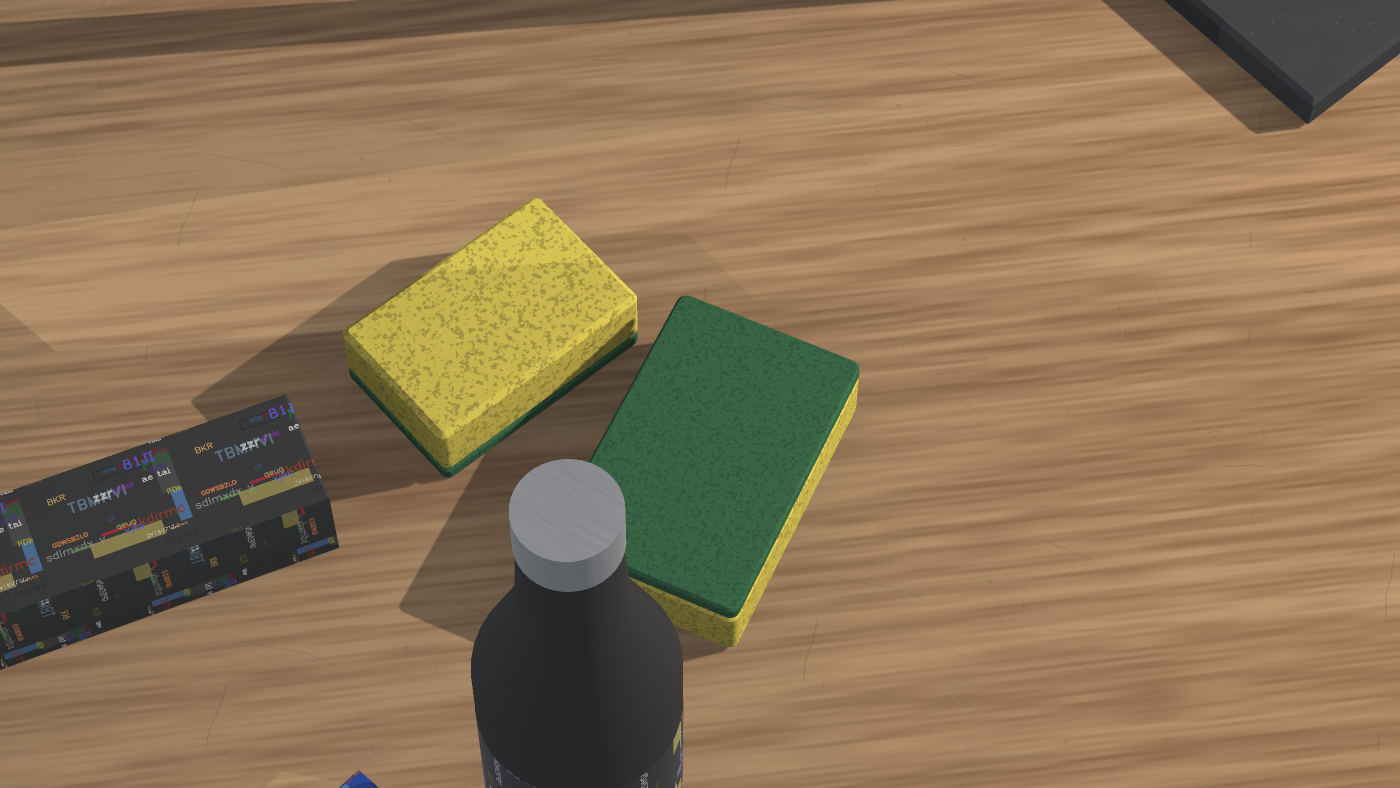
distant one of point (696, 549), the bottle located at (576, 649) - Point (696, 549)
the sponge located at (721, 459) depth (from camera) - 1058 mm
3D distance between the sponge located at (721, 459) and the bottle located at (576, 649) - 212 mm
